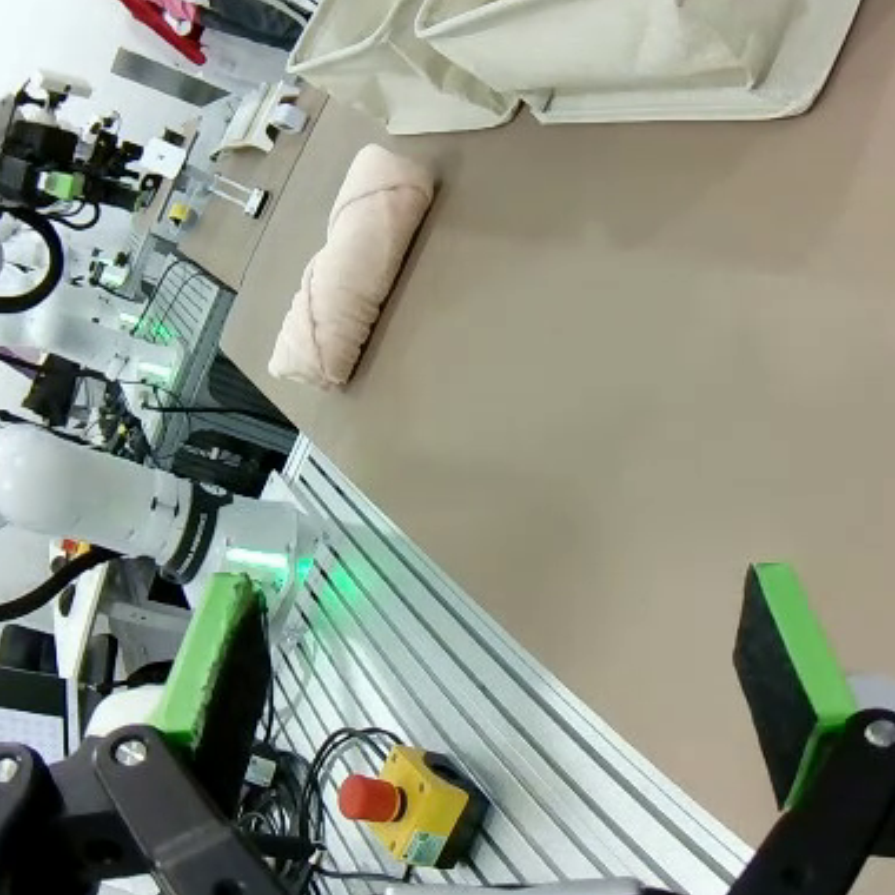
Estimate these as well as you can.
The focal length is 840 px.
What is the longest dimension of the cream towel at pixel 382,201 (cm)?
Probably 20.9cm.
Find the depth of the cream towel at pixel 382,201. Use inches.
27.1in from the camera.
